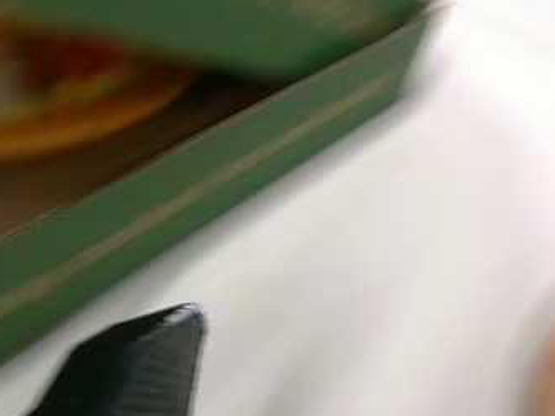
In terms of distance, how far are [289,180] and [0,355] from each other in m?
0.11

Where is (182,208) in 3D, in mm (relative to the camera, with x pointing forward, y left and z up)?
(196, 27, -1)

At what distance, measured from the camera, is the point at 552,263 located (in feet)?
0.72

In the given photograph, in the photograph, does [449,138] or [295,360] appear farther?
[449,138]

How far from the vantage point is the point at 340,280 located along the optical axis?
0.21 meters

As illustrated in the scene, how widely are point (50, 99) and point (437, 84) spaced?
15.1cm

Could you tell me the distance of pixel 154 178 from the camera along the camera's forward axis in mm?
173

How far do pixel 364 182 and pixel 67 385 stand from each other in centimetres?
17.6

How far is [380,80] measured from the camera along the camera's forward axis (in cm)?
23.2

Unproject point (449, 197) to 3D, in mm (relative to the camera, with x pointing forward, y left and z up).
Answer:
(236, -64, 4)

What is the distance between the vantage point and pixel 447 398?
184 millimetres

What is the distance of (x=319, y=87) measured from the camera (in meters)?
0.20

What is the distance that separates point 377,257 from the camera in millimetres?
217

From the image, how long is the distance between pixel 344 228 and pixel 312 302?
1.27 inches

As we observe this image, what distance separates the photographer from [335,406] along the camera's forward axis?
181 mm

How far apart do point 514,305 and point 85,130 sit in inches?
5.68

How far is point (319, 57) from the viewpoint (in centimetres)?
20.2

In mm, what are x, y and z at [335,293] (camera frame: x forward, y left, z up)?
(206, -19, -27)

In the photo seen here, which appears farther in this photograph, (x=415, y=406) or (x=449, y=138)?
(x=449, y=138)
